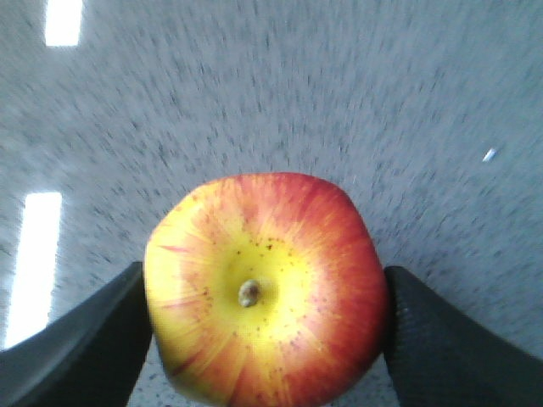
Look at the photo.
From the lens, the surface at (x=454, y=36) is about 26.9 cm away.
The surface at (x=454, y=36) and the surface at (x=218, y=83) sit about 15.3 cm from each other.
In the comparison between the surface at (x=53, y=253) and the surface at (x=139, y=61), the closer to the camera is the surface at (x=53, y=253).
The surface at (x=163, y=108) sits 25.0 cm from the camera.
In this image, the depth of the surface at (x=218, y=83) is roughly 25.6 cm.
